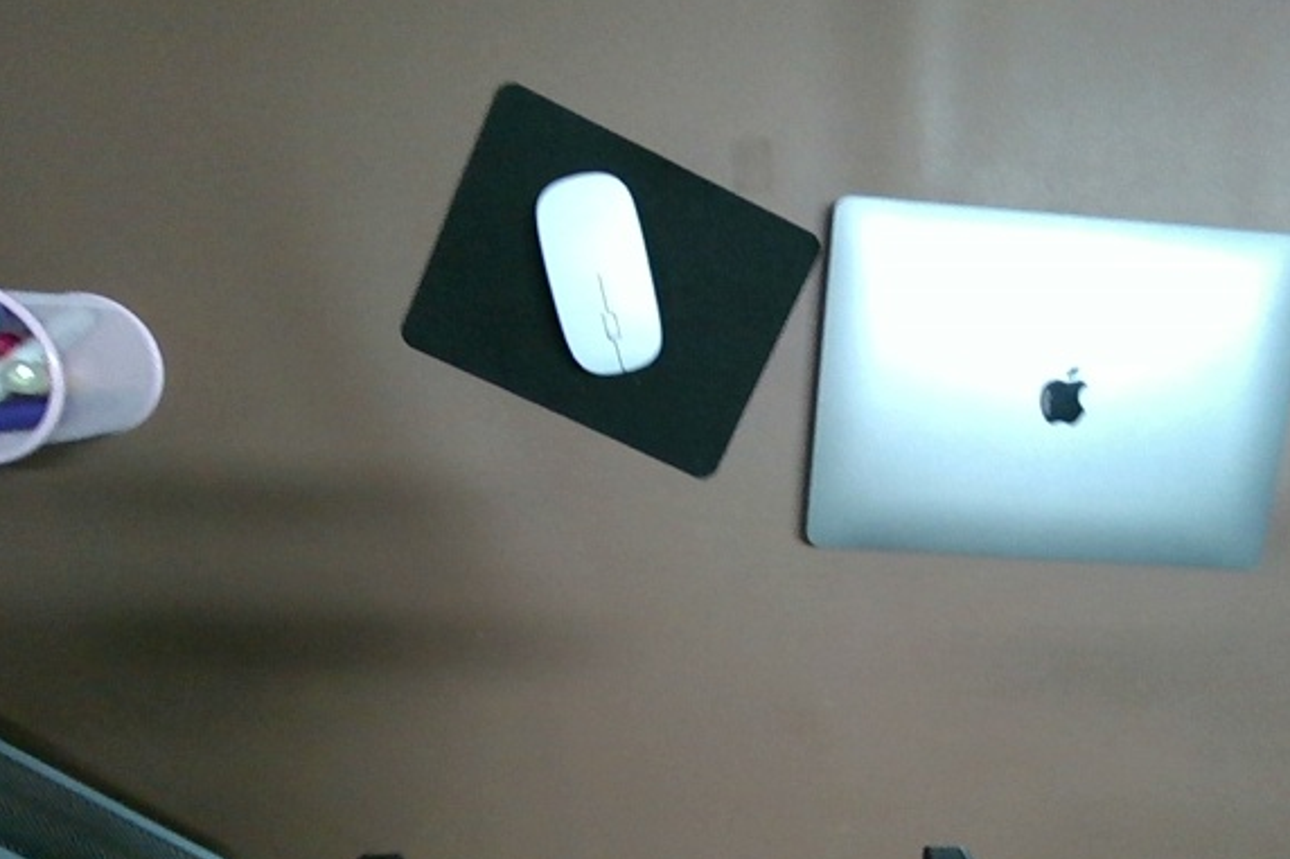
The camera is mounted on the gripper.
**Question:** What's the minimum gripper opening that fits around the laptop?
(1) 21.0 cm
(2) 10.3 cm
(3) 42.7 cm
(4) 5.1 cm
**Answer:** 1

**Question:** In the real world, how long is the laptop?
(1) 64.1 cm
(2) 30.3 cm
(3) 135.6 cm
(4) 286.8 cm
**Answer:** 2

**Question:** I want to know how far the laptop is from the camera.
(1) 188.4 cm
(2) 100.8 cm
(3) 54.0 cm
(4) 351.9 cm
**Answer:** 3

